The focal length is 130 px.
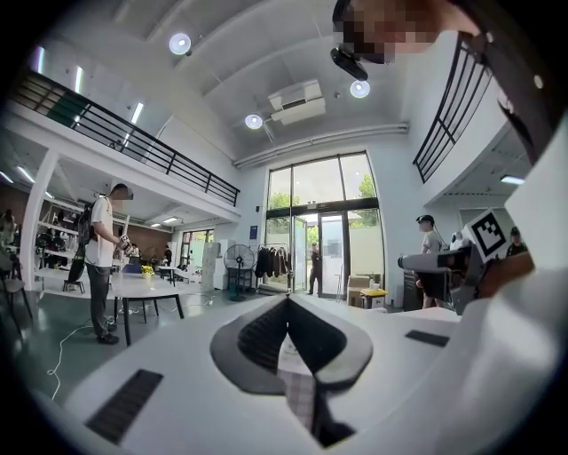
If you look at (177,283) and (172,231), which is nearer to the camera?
(177,283)

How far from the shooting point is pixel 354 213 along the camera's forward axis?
364.5cm

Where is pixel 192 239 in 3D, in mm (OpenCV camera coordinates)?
(-4942, 622, 6377)

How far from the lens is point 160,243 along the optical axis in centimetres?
573.8

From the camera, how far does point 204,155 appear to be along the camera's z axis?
3.861 metres

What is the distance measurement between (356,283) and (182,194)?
4.934 meters

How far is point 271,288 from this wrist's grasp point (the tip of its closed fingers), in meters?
4.325

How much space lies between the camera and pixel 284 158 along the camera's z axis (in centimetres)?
462.9

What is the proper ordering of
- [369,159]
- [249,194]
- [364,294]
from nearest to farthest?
[364,294] < [369,159] < [249,194]

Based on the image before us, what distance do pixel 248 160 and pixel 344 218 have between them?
13.799 ft

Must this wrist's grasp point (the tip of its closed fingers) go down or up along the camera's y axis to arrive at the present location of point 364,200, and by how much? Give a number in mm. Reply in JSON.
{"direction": "up", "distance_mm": 854}

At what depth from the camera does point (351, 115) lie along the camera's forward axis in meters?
3.648

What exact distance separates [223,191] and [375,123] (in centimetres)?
583.9

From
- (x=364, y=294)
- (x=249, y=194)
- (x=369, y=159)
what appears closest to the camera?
(x=364, y=294)

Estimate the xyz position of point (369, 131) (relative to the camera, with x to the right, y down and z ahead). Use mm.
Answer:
(2638, -2967, 3202)

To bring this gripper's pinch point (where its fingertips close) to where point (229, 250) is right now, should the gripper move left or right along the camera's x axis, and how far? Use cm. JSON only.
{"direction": "left", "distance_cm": 179.3}

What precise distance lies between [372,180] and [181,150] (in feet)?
19.163

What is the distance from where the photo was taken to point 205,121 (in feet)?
11.665

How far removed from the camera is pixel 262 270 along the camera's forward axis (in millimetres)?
3894

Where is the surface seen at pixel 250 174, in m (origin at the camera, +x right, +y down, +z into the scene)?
(-1.379, -2.203, 5.232)

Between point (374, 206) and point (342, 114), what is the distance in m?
3.448

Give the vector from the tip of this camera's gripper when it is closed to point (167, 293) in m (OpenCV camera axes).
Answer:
(-1.186, 0.611, 0.907)

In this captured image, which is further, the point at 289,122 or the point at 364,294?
the point at 289,122

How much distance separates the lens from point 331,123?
3.917 meters

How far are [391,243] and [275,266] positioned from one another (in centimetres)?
313.0

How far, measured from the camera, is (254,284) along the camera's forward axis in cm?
415.6
